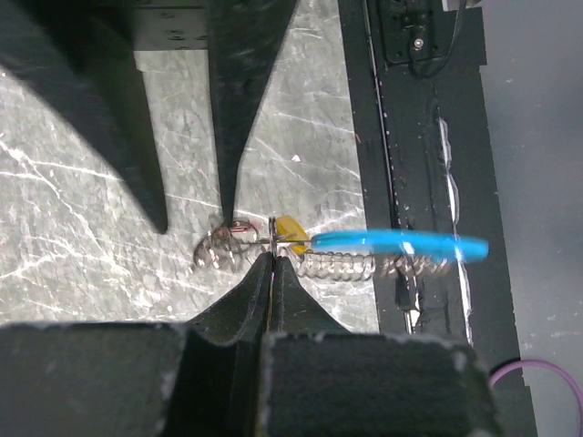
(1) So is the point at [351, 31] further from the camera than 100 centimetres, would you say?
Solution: no
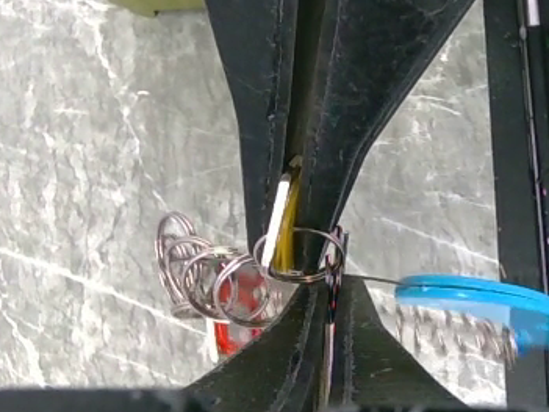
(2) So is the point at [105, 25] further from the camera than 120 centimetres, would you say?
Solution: no
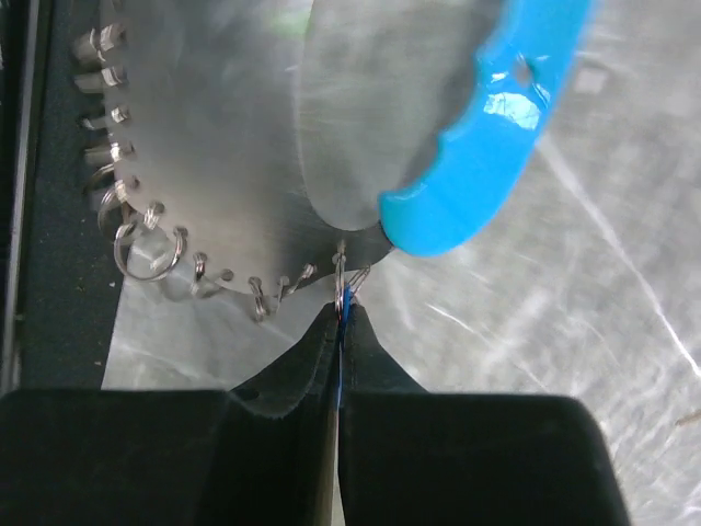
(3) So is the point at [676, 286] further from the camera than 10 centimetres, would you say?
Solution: yes
